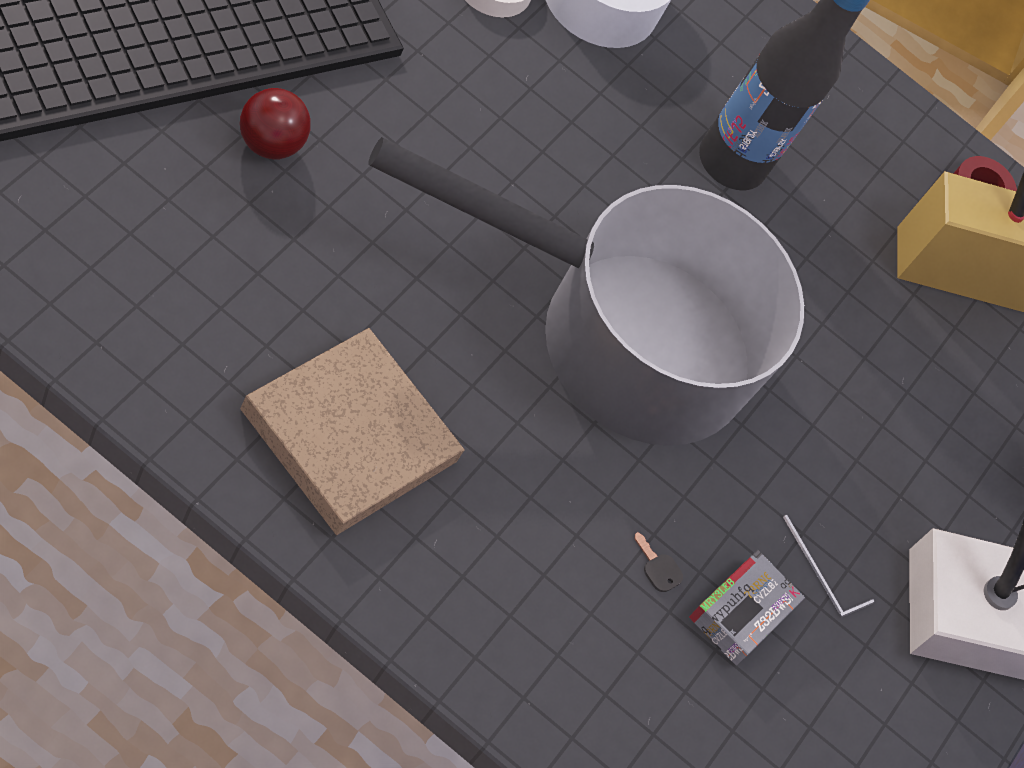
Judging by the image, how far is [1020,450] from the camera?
172.9 cm

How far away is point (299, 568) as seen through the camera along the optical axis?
1.48 metres

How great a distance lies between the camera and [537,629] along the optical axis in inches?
59.76

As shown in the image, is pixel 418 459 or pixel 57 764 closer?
pixel 418 459

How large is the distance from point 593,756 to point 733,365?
1.136ft

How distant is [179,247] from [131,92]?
12.7cm

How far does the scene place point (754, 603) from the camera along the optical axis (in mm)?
1557

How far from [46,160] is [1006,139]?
1.72 meters

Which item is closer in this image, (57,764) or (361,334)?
(361,334)

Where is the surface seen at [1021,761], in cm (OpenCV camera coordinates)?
(50.2, 37.2, 216.8)

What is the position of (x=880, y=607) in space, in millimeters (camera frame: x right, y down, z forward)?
(271, 164, 1616)

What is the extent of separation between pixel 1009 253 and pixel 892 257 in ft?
0.32

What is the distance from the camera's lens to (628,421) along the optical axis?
160.0 centimetres

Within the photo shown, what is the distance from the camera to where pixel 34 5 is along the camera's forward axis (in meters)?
1.62

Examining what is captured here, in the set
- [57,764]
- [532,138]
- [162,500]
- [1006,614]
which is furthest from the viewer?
[57,764]

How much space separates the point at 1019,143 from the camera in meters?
2.97

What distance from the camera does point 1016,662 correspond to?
1.60 metres

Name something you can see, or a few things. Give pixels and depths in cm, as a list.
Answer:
- pot (655, 294): 168.5 cm
- box (351, 430): 152.3 cm
